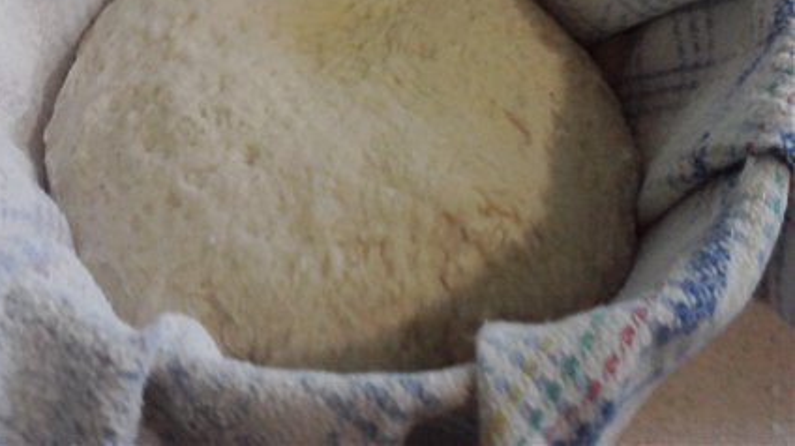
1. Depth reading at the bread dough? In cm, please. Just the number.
50.9
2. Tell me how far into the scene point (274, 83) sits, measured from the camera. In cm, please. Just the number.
53.4
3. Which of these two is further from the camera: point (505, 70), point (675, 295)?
point (505, 70)
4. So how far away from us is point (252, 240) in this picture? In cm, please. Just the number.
48.9
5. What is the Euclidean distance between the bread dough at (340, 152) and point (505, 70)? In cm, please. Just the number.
7.4
